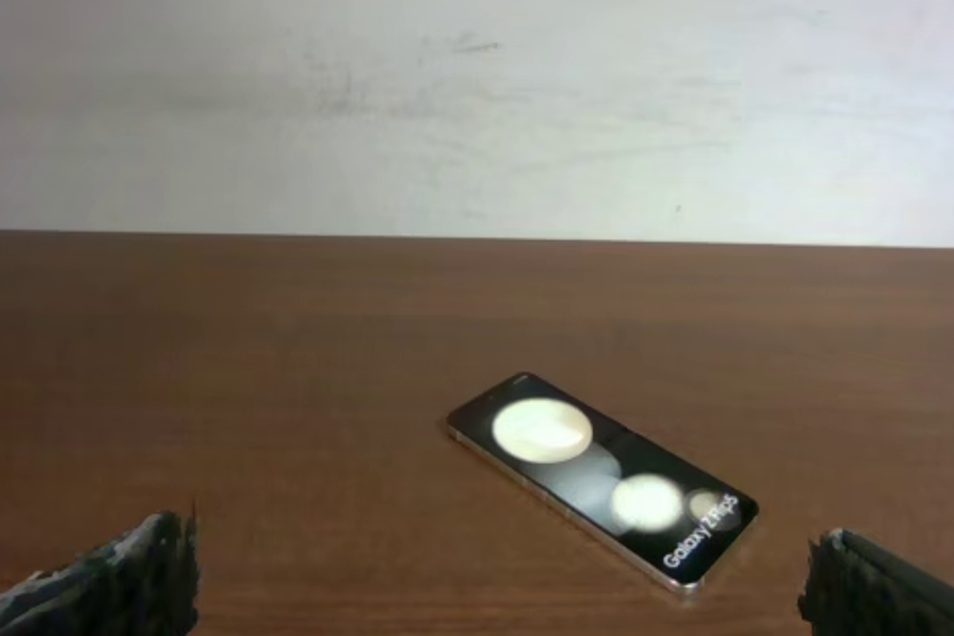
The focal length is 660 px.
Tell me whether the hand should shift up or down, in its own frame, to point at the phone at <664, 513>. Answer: down
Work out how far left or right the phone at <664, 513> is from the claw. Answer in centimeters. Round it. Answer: right: 7 cm
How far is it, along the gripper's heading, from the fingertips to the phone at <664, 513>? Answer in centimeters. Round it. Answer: roughly 18 cm
